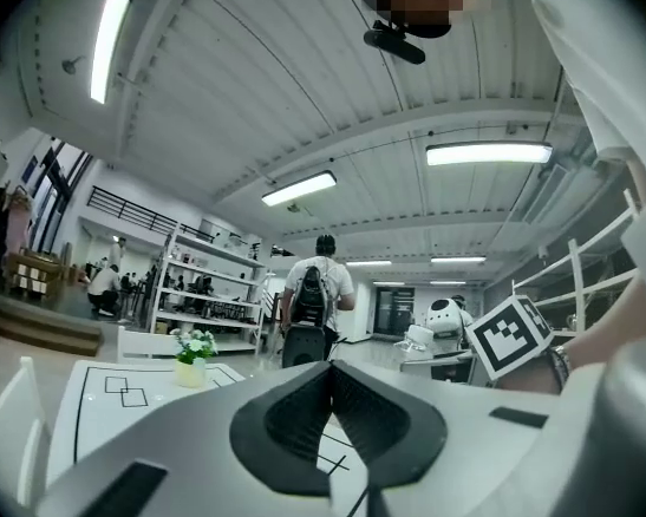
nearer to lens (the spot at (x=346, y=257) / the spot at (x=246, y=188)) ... The spot at (x=246, y=188).
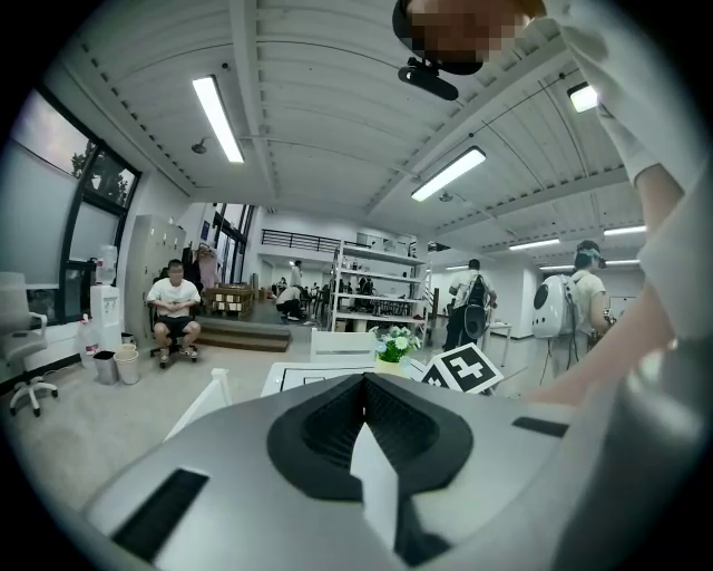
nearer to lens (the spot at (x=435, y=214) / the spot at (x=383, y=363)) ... The spot at (x=383, y=363).
